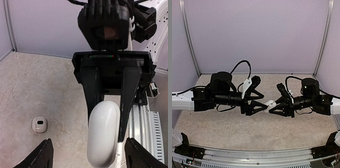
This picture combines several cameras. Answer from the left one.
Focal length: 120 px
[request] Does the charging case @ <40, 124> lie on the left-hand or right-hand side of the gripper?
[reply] Left
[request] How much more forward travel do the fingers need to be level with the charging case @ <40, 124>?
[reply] 19.2 cm
